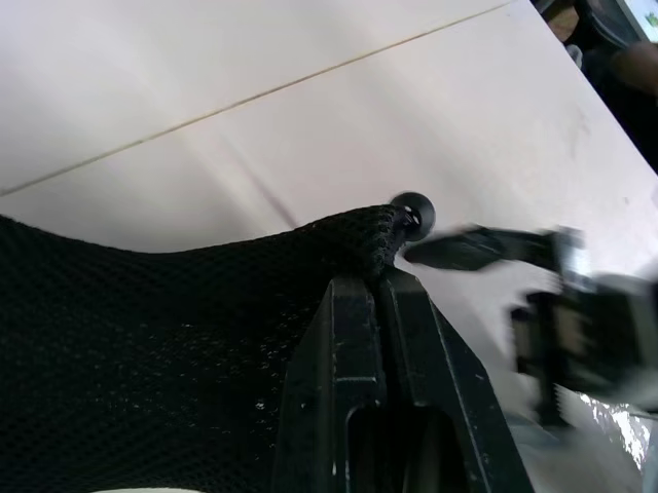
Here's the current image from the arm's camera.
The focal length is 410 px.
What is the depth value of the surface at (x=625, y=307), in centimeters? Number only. 17.0
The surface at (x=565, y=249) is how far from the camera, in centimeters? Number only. 19.1
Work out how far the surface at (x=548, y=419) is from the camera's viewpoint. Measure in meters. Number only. 0.172
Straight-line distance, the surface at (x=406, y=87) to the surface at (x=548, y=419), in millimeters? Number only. 259
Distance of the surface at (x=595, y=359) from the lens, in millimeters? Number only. 175
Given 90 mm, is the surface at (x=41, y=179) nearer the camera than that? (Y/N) N
